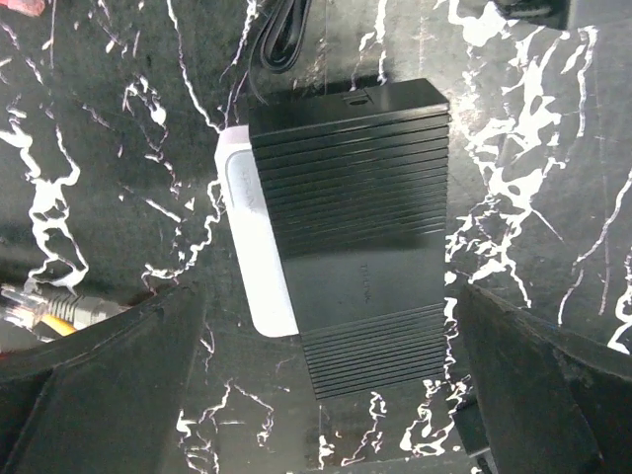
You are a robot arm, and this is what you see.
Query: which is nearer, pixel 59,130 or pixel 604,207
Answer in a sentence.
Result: Of pixel 59,130 and pixel 604,207, the lower depth value goes to pixel 59,130.
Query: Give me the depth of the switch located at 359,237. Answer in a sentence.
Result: The switch located at 359,237 is at a depth of 0.159m.
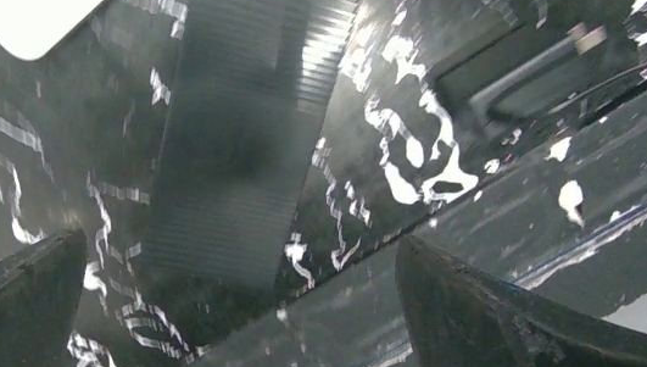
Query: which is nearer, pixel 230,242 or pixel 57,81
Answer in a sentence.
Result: Of pixel 230,242 and pixel 57,81, the lower depth value goes to pixel 57,81.
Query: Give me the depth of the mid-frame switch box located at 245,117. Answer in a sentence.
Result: The mid-frame switch box located at 245,117 is at a depth of 0.246m.
